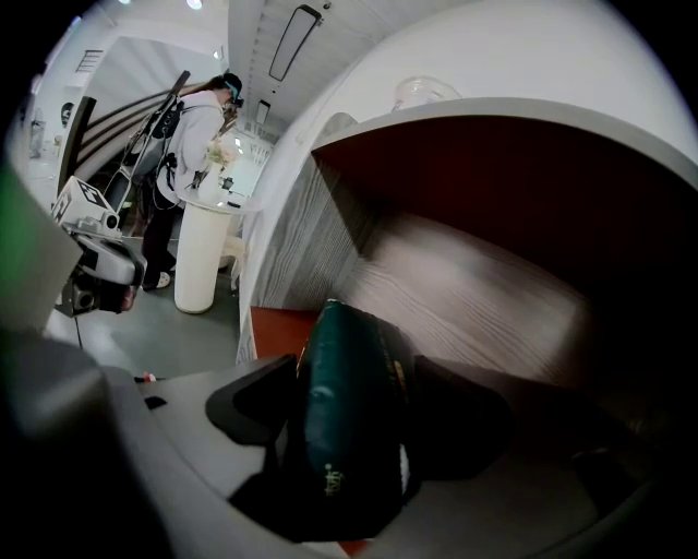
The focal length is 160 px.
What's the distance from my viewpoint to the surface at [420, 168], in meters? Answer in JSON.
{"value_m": 0.089}
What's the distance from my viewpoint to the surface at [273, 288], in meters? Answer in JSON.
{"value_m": 0.203}
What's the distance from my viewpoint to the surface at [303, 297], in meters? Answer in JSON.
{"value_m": 0.236}
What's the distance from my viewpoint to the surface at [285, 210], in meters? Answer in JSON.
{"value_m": 0.165}
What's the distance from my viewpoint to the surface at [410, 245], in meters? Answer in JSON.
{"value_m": 0.189}
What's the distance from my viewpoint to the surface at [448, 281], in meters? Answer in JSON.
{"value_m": 0.149}
